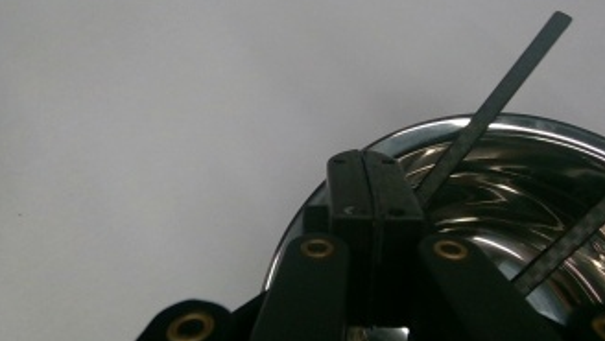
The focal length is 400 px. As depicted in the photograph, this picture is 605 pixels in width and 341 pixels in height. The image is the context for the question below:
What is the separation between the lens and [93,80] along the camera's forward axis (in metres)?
0.207

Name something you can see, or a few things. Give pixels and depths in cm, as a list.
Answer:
- shiny round steel bowl [567, 207]: 12.8 cm

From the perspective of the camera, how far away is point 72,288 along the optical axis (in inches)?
6.76

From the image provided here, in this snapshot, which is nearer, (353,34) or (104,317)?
(104,317)

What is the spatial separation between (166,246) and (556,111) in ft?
0.597

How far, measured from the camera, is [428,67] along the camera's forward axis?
19.0cm

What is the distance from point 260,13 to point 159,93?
67 mm

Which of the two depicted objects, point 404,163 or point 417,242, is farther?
point 404,163

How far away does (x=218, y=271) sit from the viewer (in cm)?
16.7

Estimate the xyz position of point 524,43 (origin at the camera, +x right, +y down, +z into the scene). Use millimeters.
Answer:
(109, -63, 189)

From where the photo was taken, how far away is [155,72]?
8.05 inches

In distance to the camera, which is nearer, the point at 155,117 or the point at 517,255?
the point at 517,255

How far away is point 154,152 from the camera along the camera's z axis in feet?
0.621

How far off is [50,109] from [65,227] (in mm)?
64

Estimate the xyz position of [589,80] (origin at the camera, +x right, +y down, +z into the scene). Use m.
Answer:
(0.134, -0.042, 0.179)

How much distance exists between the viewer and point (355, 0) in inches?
8.18

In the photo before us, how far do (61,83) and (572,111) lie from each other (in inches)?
9.81

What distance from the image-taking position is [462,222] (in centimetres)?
14.1
